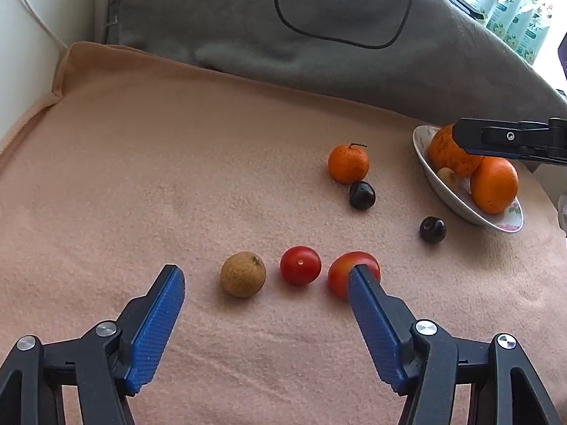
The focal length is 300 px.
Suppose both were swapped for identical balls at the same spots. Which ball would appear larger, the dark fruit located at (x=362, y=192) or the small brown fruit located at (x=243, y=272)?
The small brown fruit.
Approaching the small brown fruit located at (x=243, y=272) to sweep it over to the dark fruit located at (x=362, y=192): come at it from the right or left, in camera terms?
Left.
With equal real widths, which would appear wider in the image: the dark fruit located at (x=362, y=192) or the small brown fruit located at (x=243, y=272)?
The small brown fruit.
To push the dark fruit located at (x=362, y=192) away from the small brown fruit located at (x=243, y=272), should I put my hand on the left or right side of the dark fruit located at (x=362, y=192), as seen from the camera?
Left.
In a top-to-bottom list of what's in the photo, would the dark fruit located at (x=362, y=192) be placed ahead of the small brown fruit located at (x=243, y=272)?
Yes.
